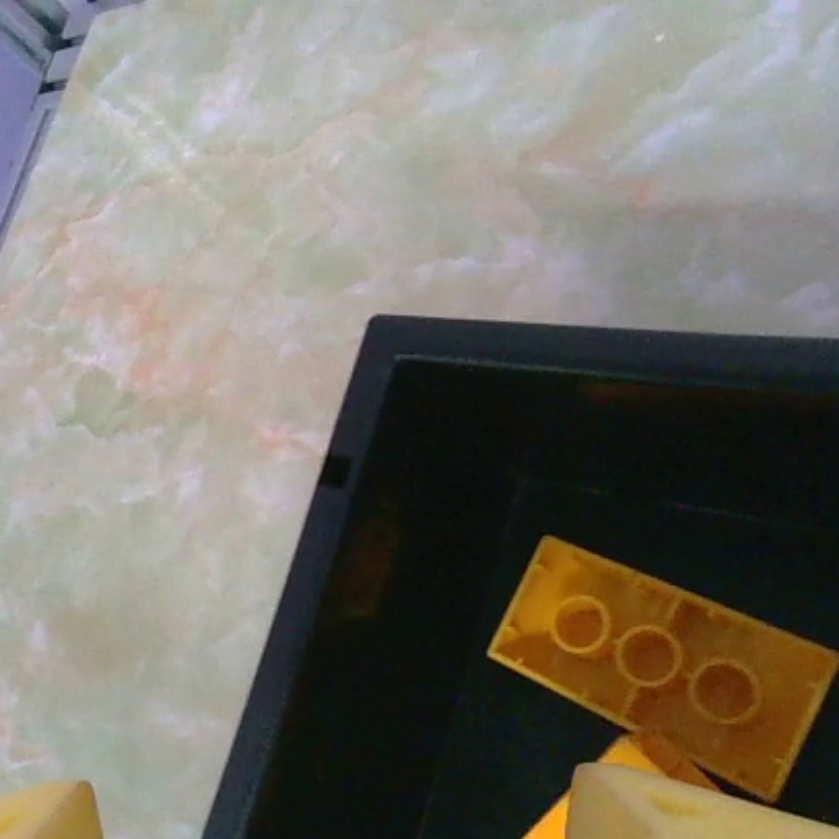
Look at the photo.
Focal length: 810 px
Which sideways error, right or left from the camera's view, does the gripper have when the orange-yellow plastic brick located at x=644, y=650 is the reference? Left.
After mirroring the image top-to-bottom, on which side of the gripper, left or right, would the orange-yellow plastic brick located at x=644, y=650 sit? Right.
